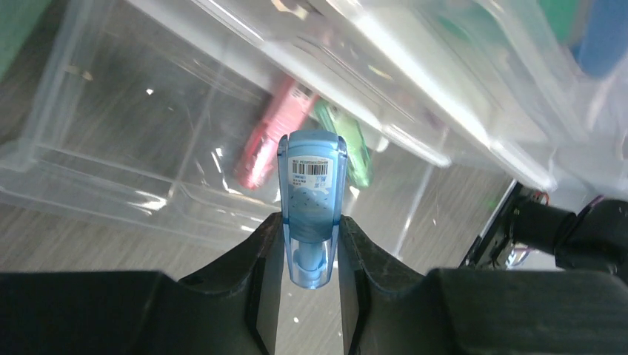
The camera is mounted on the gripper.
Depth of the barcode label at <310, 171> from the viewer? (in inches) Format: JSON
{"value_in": 4.9}

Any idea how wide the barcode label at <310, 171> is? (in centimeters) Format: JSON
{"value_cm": 1.7}

